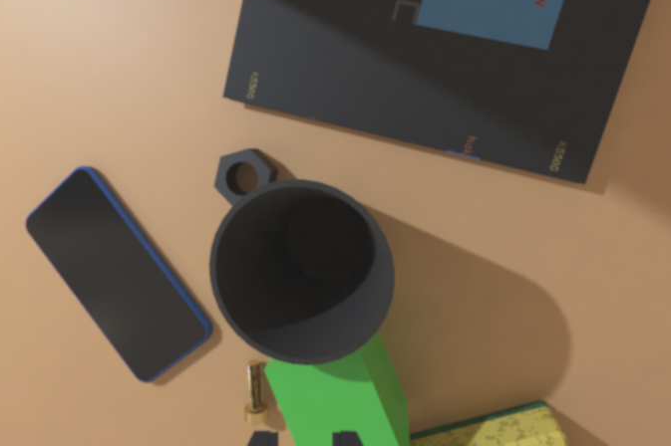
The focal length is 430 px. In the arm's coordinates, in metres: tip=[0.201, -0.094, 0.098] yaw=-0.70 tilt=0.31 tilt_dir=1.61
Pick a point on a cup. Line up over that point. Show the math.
Cup: pixel (301, 272)
Going straight down, the gripper lands at: (347, 311)
Error right in the picture ≈ -0.033 m
Error up in the picture ≈ 0.007 m
Picture right, in the arm's axes = (cos(yaw), sin(yaw)) = (cos(-0.70), sin(-0.70)) = (0.765, -0.644)
Picture up, in the arm's axes = (-sin(yaw), cos(yaw)) = (0.644, 0.765)
Move = error right × picture right + error up × picture up = -0.033 × (0.765, -0.644) + 0.007 × (0.644, 0.765) = (-0.021, 0.027) m
New position = tip + move = (0.201, -0.094) + (-0.021, 0.027) = (0.180, -0.067) m
Length of the move = √((-0.021)² + 0.027²) = 0.034 m
Lined up to begin with (within 0.02 m)? 0.034 ≥ 0.02, so no
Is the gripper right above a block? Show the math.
Block: pixel (343, 398)
Going straight down, the gripper lands at: (347, 311)
Error right in the picture ≈ 0.000 m
Error up in the picture ≈ -0.039 m
Picture right, in the arm's axes = (cos(yaw), sin(yaw)) = (cos(-0.70), sin(-0.70)) = (0.765, -0.644)
Picture up, in the arm's axes = (-sin(yaw), cos(yaw)) = (0.644, 0.765)
Move = error right × picture right + error up × picture up = 0.000 × (0.765, -0.644) + (-0.039) × (0.644, 0.765) = (-0.025, -0.030) m
New position = tip + move = (0.201, -0.094) + (-0.025, -0.030) = (0.176, -0.124) m
Length of the move = √((-0.025)² + (-0.030)²) = 0.039 m
Lined up (within 0.02 m)? 0.039 ≥ 0.02, so no
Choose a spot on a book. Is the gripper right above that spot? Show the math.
Book: pixel (447, 56)
Going straight down, the gripper lands at: (347, 311)
Error right in the picture ≈ 0.047 m
Error up in the picture ≈ 0.129 m
Picture right, in the arm's axes = (cos(yaw), sin(yaw)) = (cos(-0.70), sin(-0.70)) = (0.765, -0.644)
Picture up, in the arm's axes = (-sin(yaw), cos(yaw)) = (0.644, 0.765)
Move = error right × picture right + error up × picture up = 0.047 × (0.765, -0.644) + 0.129 × (0.644, 0.765) = (0.119, 0.068) m
New position = tip + move = (0.201, -0.094) + (0.119, 0.068) = (0.320, -0.026) m
Length of the move = √(0.119² + 0.068²) = 0.137 m
Lined up (within 0.02 m)? 0.137 ≥ 0.02, so no
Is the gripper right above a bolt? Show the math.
Bolt: pixel (255, 403)
Going straight down, the gripper lands at: (347, 311)
Error right in the picture ≈ -0.062 m
Error up in the picture ≈ -0.078 m
Picture right, in the arm's axes = (cos(yaw), sin(yaw)) = (cos(-0.70), sin(-0.70)) = (0.765, -0.644)
Picture up, in the arm's axes = (-sin(yaw), cos(yaw)) = (0.644, 0.765)
Move = error right × picture right + error up × picture up = -0.062 × (0.765, -0.644) + (-0.078) × (0.644, 0.765) = (-0.098, -0.020) m
New position = tip + move = (0.201, -0.094) + (-0.098, -0.020) = (0.103, -0.114) m
Length of the move = √((-0.098)² + (-0.020)²) = 0.100 m
Lined up (within 0.02 m)? 0.100 ≥ 0.02, so no
